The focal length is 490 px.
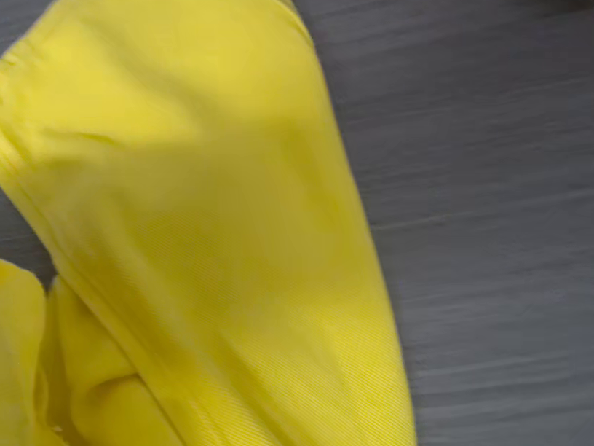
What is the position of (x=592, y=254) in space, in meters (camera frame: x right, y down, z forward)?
(0.133, 0.017, 0.286)

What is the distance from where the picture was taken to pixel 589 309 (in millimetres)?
278

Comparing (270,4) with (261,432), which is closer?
(261,432)

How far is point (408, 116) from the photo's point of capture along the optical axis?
301mm

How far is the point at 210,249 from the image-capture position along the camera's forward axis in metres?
0.235

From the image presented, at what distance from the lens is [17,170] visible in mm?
241

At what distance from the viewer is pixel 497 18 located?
32.4 cm

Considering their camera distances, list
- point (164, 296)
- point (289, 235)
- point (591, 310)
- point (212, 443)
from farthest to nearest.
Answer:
1. point (591, 310)
2. point (289, 235)
3. point (164, 296)
4. point (212, 443)

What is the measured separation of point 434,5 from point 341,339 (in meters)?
0.192

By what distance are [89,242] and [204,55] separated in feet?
0.389

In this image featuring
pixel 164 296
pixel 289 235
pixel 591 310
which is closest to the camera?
pixel 164 296

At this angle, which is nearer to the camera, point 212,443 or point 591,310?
point 212,443

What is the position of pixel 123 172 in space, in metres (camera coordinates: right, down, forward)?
(-0.090, -0.025, 0.243)

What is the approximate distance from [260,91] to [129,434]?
0.175m

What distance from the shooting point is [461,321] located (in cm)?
27.0

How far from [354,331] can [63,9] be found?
9.37 inches

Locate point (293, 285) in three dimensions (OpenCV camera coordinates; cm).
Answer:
(-0.4, 2.8, 23.7)

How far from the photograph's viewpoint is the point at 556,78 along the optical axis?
314mm

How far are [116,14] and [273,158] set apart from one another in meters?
0.127

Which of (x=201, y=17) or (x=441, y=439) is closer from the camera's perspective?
(x=441, y=439)

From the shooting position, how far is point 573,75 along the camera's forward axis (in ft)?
1.034

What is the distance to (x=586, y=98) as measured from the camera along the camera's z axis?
312 mm
